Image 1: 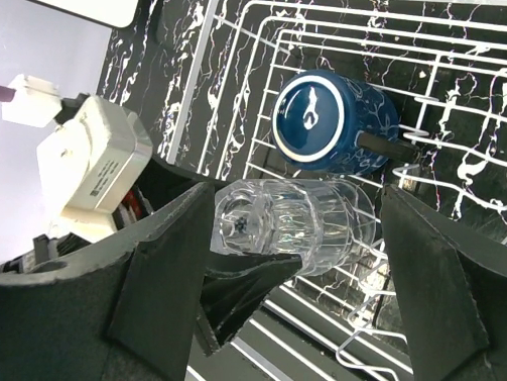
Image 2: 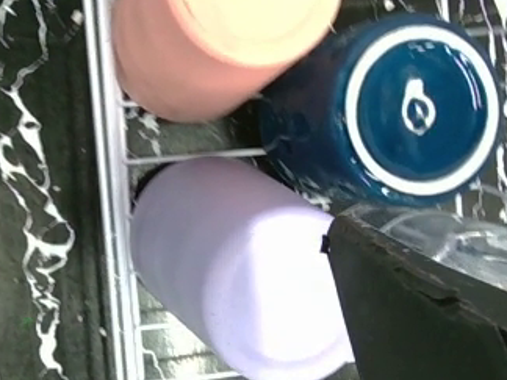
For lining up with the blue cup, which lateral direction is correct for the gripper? Right
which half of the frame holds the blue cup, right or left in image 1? Right
